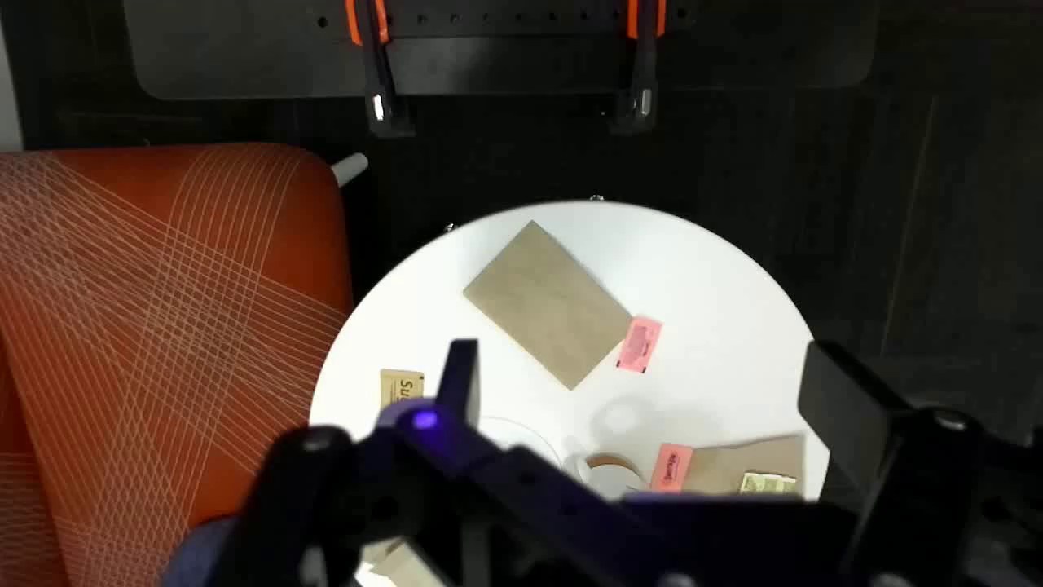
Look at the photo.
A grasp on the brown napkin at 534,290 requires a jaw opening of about 0.11 metres.
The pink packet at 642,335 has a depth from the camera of 0.65 metres.
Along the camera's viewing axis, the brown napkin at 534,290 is 0.63 metres out.
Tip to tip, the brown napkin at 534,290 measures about 0.16 metres.
